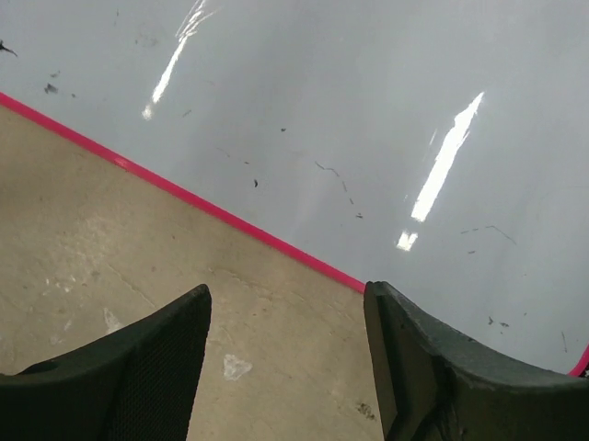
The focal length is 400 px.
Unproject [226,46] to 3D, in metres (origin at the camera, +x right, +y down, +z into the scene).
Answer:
(-0.037, -0.097, 0.222)

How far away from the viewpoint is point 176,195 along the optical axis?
227mm

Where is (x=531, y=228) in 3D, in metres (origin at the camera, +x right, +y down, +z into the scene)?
(0.150, 0.005, 0.242)

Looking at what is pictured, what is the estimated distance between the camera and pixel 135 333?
97mm

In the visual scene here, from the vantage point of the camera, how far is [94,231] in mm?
227

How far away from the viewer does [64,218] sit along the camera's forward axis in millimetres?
225

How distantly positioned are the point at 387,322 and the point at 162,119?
6.58 inches

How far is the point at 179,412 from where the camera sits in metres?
0.11

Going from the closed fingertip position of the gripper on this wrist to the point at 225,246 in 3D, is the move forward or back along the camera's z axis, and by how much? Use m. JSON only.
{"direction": "forward", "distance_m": 0.084}

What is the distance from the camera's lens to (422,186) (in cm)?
23.5

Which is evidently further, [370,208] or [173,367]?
[370,208]

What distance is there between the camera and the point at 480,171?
0.24 meters

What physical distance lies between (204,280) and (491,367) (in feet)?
0.60

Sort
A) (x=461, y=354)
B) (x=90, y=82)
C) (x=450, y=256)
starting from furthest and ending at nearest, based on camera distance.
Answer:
(x=450, y=256)
(x=90, y=82)
(x=461, y=354)

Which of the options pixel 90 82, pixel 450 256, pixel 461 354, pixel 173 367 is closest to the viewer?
pixel 461 354

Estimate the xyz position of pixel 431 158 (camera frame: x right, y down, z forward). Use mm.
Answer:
(82, -37, 234)

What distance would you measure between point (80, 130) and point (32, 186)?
0.04m

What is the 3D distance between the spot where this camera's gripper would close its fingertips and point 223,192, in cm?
9.8

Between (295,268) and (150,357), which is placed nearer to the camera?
(150,357)

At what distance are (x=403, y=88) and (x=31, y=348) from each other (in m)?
0.26

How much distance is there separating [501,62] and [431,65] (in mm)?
45

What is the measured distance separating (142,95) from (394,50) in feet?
0.48

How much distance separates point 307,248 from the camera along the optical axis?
0.23m

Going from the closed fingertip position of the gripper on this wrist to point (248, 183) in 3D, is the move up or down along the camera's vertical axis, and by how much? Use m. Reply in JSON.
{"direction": "up", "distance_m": 0.047}

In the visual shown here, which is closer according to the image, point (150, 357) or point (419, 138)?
point (150, 357)

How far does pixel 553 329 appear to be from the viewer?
24.8 centimetres

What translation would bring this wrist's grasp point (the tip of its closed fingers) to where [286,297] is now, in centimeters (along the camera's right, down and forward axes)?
(-0.4, 2.0, 8.8)
